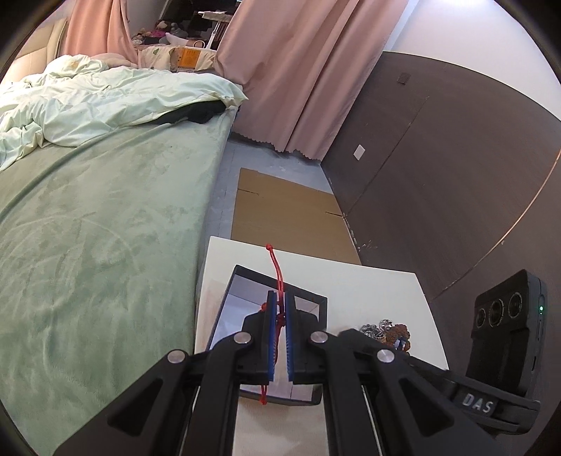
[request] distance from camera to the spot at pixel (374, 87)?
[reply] ~115.7 centimeters
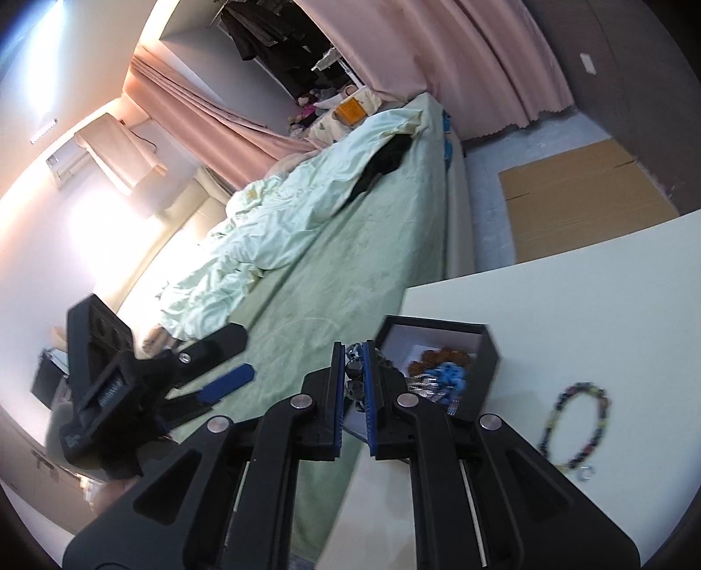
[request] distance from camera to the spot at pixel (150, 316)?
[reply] ~115.8 centimeters
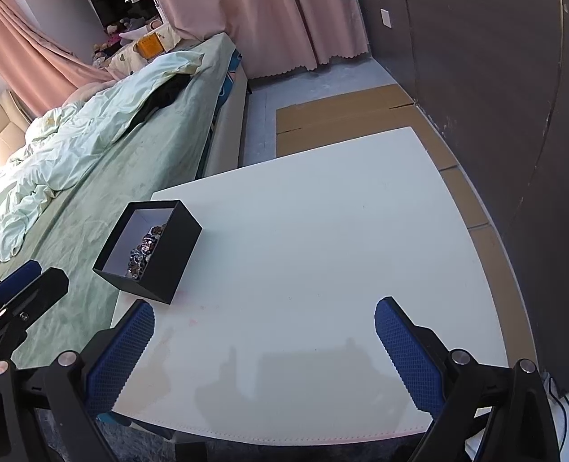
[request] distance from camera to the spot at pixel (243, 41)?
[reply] ~136.5 centimeters
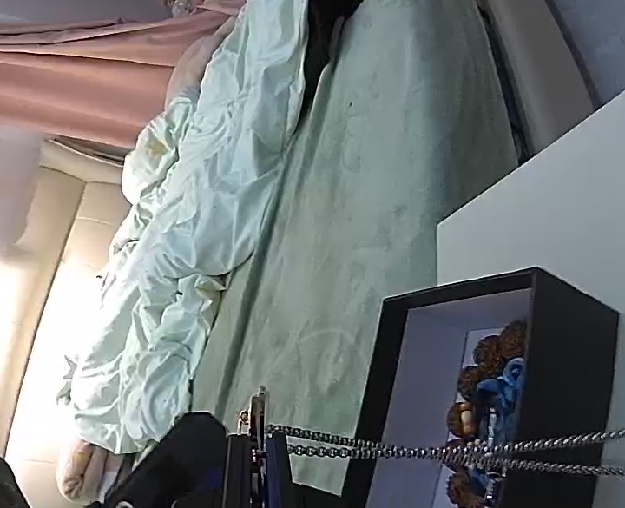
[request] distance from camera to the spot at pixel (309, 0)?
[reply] ~69.2 centimeters
